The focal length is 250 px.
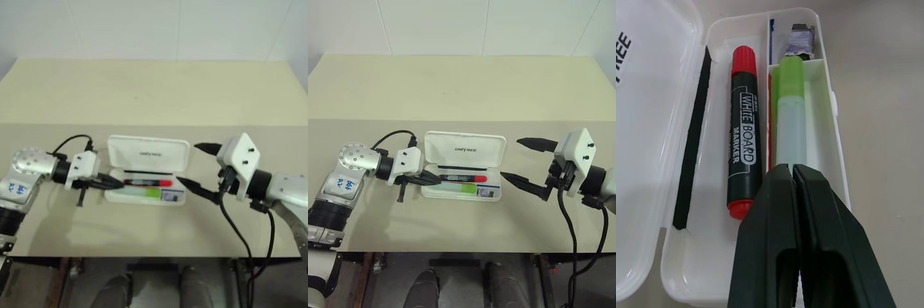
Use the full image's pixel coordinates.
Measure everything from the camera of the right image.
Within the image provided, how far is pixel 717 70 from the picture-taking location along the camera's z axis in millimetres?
187

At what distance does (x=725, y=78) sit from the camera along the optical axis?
181 millimetres

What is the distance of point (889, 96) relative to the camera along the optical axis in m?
0.156

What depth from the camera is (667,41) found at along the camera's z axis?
6.44 inches

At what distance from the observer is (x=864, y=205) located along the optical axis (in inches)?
4.94

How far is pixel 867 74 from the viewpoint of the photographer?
16.9 cm

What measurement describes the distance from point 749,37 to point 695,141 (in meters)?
0.103

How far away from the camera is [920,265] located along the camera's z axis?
108 mm

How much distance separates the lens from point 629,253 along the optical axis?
0.102 metres

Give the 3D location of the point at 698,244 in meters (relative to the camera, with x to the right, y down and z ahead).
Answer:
(-0.035, 0.045, 0.124)

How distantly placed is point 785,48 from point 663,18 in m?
0.085

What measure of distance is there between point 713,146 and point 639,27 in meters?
0.081

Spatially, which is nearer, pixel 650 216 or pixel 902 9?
pixel 650 216

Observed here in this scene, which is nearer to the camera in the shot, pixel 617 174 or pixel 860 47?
pixel 617 174

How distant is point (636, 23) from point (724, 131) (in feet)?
0.261

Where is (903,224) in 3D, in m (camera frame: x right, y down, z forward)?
(0.064, 0.033, 0.118)
